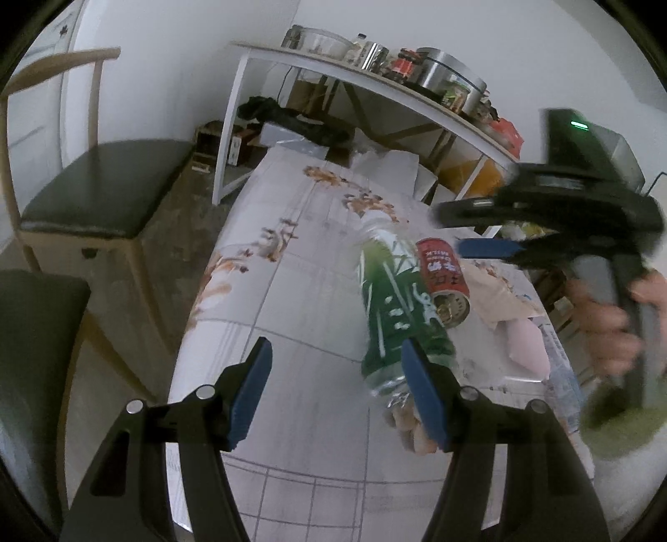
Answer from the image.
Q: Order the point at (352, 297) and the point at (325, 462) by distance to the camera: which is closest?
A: point at (325, 462)
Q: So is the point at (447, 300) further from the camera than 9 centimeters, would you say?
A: yes
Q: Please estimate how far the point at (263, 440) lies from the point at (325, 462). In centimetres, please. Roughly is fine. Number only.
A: 4
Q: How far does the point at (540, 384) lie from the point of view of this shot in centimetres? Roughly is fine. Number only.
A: 27
